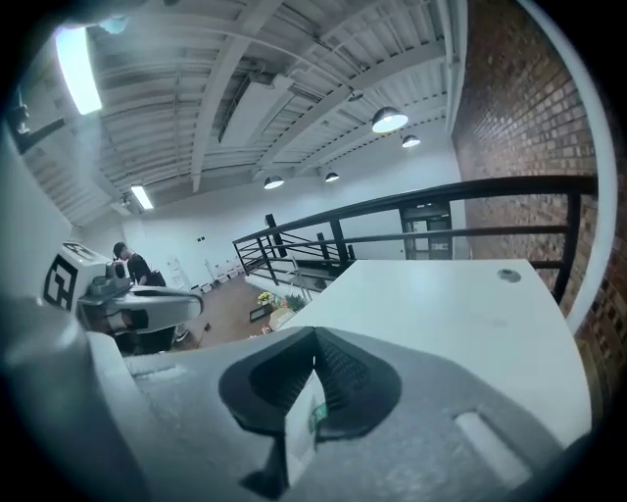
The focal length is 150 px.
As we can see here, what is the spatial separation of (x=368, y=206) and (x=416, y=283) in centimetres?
58.1

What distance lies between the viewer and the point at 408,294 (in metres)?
0.32

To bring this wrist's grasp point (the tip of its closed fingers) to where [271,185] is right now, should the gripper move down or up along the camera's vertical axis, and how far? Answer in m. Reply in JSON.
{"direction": "up", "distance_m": 1.796}

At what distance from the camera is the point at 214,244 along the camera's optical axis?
379.9 centimetres

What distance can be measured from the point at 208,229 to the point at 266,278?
8.746ft

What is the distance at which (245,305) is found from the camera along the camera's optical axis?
217.5 centimetres

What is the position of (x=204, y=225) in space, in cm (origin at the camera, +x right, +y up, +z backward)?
(-317.3, 76.5, -359.4)

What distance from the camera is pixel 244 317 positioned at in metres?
1.85

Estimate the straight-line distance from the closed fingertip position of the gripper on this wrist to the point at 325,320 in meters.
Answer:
0.24

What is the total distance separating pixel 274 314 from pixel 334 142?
16.379ft

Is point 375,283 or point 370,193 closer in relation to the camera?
point 375,283

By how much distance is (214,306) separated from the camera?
2.45m

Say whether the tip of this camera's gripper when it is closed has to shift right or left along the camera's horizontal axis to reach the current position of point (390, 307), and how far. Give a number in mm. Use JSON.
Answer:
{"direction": "right", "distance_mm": 172}

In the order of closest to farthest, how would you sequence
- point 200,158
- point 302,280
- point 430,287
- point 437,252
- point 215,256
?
point 430,287
point 302,280
point 200,158
point 215,256
point 437,252

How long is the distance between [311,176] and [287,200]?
185.2 cm

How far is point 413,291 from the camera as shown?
12.49 inches

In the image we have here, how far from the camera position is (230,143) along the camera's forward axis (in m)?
2.03

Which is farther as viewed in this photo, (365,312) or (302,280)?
(302,280)

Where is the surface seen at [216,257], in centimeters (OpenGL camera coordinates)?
(-290.2, -13.0, -382.7)

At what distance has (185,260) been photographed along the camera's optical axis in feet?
10.62

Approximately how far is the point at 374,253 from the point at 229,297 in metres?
5.63

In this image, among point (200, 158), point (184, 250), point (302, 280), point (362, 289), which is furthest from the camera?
point (184, 250)

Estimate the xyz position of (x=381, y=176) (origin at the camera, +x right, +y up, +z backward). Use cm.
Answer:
(250.6, 290.1, -502.4)

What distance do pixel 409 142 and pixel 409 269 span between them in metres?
4.58

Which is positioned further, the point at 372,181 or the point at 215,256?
the point at 372,181

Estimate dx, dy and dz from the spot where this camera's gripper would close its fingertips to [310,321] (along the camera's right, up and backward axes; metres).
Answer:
(-0.007, -0.111, -0.231)

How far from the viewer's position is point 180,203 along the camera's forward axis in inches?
121.68
